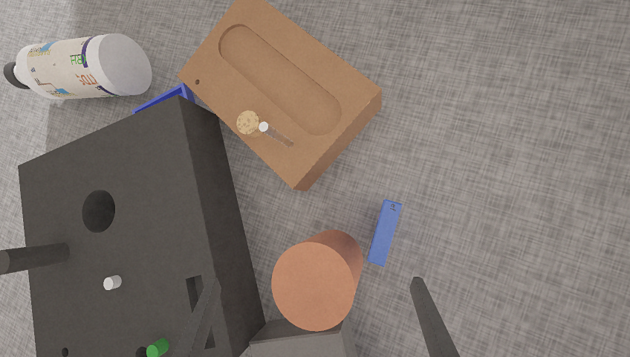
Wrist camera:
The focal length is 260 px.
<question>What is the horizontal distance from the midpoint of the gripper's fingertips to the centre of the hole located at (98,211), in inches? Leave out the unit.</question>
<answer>8</answer>
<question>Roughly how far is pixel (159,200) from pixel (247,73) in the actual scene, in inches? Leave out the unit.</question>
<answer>5</answer>
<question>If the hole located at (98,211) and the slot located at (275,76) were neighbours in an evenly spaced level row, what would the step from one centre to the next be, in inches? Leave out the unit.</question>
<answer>7</answer>
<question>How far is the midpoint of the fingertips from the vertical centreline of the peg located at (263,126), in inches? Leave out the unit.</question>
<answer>4</answer>
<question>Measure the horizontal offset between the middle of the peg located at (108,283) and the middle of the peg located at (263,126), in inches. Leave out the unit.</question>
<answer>7</answer>
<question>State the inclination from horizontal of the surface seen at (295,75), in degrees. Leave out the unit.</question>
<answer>0</answer>
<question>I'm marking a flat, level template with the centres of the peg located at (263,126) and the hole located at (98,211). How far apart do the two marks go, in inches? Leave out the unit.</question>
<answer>7</answer>
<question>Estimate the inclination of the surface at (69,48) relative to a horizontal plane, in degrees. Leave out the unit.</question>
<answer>10</answer>
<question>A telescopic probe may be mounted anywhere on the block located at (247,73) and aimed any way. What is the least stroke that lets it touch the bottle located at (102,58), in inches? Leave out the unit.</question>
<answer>3</answer>
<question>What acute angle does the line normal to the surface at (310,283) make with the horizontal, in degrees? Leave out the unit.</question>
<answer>90</answer>
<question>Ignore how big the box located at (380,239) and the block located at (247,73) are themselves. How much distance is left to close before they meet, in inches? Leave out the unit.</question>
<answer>2</answer>
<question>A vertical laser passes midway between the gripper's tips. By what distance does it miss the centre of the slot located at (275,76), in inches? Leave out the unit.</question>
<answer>6</answer>
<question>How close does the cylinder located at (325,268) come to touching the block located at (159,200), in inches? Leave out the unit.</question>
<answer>2</answer>
